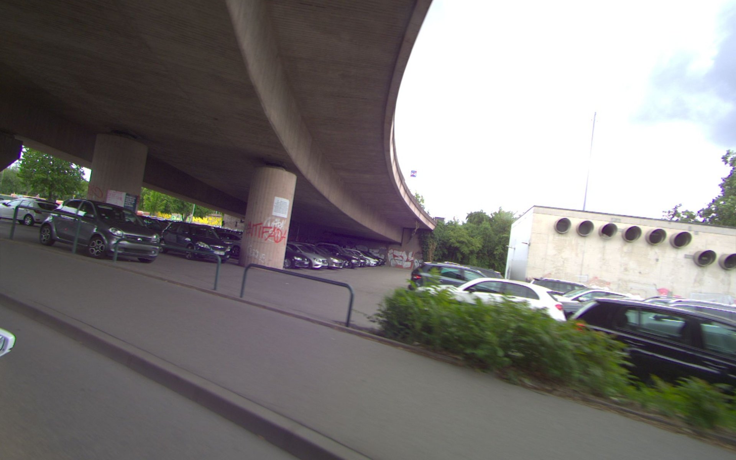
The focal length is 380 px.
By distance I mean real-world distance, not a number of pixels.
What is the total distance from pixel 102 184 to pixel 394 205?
22931mm

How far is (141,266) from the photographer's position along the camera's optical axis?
1054cm

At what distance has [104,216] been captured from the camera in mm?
10651

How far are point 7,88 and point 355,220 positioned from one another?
22.7m

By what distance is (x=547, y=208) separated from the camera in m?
28.5

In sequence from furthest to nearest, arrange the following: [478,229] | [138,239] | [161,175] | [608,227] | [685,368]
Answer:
[478,229] → [161,175] → [608,227] → [138,239] → [685,368]

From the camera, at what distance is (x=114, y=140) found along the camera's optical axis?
16592 mm

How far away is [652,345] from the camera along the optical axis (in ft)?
18.0

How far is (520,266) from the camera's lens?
3119cm

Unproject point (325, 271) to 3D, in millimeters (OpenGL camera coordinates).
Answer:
(-2839, -1922, -24159)

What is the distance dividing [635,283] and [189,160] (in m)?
30.3

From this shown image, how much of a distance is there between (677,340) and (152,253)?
504 inches

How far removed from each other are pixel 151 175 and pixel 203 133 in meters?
21.7

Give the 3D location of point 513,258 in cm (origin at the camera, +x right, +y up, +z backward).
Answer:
(1361, -161, -3574)

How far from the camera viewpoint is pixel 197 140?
643 inches

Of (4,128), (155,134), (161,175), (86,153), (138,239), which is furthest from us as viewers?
(161,175)

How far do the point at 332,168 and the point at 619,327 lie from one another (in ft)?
68.3

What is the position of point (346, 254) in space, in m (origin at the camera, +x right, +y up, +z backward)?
(-2.04, -1.19, -32.96)

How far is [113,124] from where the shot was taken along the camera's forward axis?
16.6 metres

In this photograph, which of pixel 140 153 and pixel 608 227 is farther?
pixel 608 227

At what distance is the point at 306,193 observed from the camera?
2418 cm

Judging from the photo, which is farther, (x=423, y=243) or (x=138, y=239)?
(x=423, y=243)

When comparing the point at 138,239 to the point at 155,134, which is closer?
the point at 138,239
